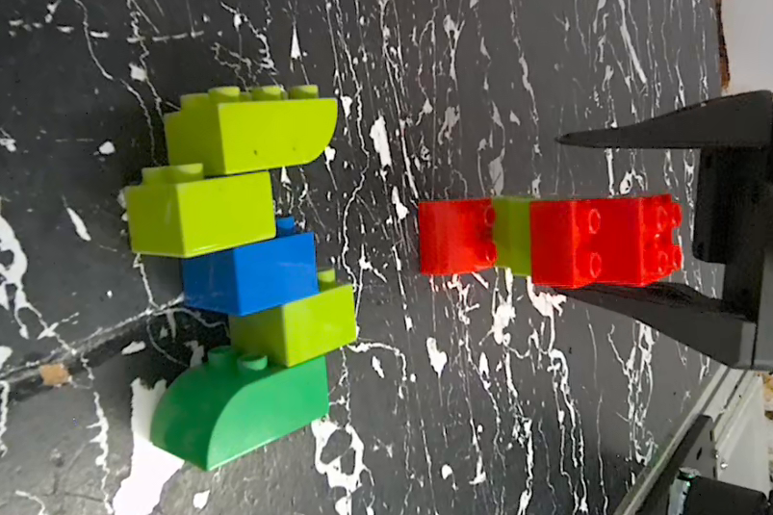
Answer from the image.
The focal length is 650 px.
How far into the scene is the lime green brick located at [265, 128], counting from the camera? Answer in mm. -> The lime green brick located at [265, 128] sits about 192 mm away.
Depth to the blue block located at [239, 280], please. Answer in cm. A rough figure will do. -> 19 cm from the camera.
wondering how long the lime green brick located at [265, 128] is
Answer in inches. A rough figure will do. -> About 2 in, I think.
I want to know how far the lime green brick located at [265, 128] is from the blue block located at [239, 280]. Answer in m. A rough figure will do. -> 0.04 m or so.
